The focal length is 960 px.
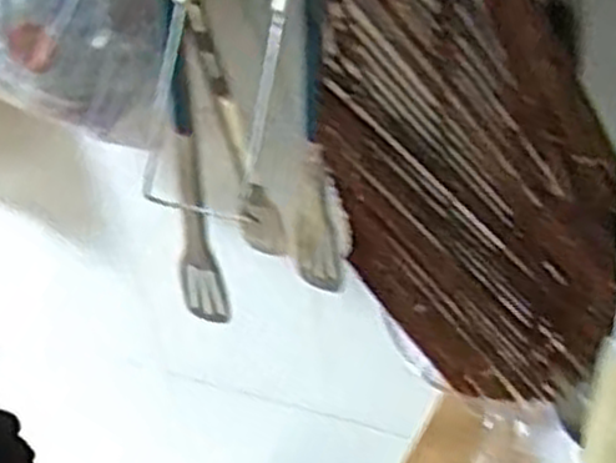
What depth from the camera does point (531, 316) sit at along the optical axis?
0.645 metres

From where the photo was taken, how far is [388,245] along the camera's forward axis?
0.666 m

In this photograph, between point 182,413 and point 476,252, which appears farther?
point 182,413

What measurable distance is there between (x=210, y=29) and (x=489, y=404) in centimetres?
38.5

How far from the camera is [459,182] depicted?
2.023 feet

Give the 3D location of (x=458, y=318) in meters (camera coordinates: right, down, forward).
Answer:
(0.106, 0.061, 0.671)

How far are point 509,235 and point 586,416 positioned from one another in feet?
0.466

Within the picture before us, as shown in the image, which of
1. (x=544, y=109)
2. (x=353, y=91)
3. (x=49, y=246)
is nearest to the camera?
(x=544, y=109)

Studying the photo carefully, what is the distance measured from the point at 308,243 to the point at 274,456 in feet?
2.028

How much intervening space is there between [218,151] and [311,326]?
36.5 centimetres

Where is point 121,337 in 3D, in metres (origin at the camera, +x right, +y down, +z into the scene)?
(-0.235, 0.136, 1.264)

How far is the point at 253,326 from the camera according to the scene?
1.139m

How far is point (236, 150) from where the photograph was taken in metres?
0.769

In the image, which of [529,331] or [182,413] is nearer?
[529,331]

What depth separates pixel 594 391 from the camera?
631 millimetres

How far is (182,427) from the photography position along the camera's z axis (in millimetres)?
1292

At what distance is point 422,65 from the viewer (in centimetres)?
59.2

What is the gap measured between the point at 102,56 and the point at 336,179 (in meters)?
0.257

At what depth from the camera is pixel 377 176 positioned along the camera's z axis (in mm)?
639

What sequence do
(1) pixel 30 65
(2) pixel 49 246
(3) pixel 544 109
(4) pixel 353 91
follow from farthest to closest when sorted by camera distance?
(2) pixel 49 246 → (1) pixel 30 65 → (4) pixel 353 91 → (3) pixel 544 109

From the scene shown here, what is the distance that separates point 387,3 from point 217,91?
19.6cm

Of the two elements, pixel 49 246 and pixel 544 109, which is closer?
pixel 544 109

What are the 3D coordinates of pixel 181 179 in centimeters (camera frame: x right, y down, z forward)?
(-9.1, -3.8, 72.8)
